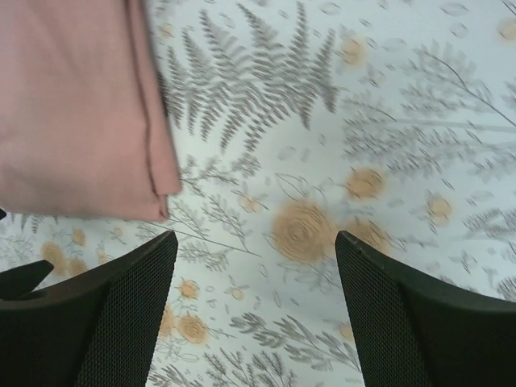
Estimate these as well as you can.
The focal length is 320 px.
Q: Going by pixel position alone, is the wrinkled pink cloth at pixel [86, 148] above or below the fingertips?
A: above
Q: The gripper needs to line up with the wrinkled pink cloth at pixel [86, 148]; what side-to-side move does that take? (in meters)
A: 0.141 to the left
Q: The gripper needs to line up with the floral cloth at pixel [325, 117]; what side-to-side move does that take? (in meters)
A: 0.044 to the right
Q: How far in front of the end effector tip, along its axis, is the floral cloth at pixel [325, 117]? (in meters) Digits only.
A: 0.089
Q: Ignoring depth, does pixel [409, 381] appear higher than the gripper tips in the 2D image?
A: no
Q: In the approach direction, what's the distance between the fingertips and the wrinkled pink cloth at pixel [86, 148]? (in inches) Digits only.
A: 4.6
